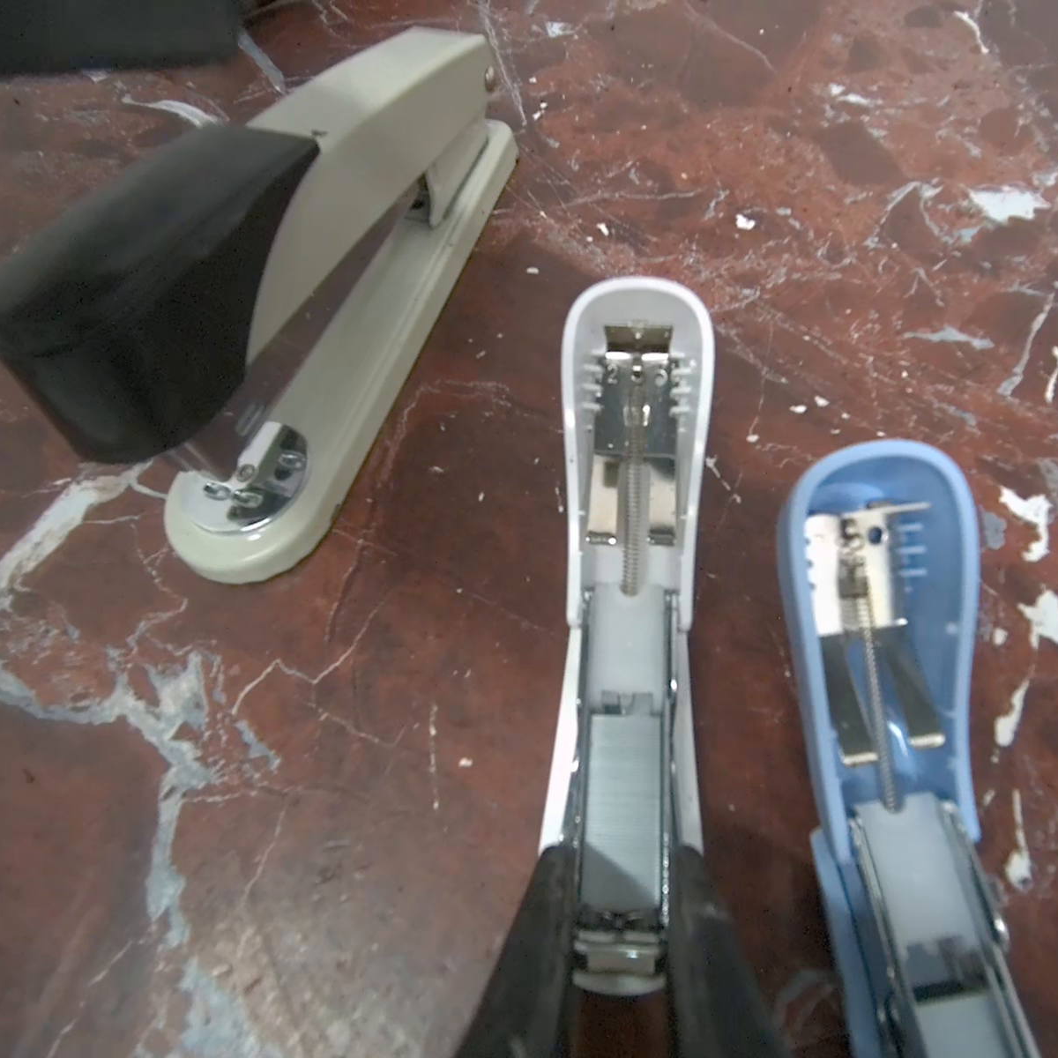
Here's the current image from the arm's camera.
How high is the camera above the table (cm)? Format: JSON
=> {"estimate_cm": 12.0}
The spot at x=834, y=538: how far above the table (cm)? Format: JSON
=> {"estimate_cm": 3.5}
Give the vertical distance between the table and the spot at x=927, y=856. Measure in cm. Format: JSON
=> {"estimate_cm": 1.5}
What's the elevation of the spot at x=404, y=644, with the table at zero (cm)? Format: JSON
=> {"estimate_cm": 0.0}
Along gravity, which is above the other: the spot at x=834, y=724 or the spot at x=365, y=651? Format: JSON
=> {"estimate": "spot at x=834, y=724"}
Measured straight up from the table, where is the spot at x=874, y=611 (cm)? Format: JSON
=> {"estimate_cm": 2.7}
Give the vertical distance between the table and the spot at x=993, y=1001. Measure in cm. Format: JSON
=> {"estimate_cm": 1.5}
